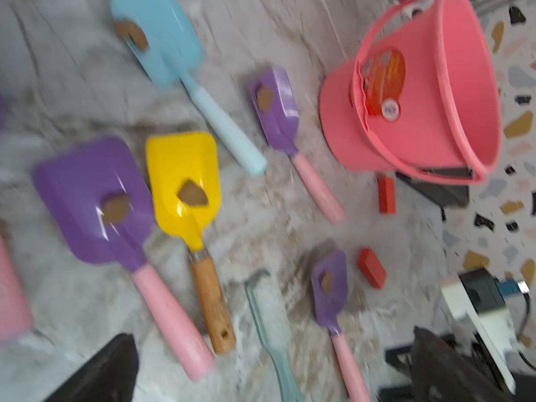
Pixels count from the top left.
(1) Were the photo reflected across its vertical midline, where would the bucket at [410, 114] end up, left or right?
Solution: Left
(2) Should someone push the wooden handle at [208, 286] leftward, as the camera sees it, to bring it within the gripper's reach?
Solution: No
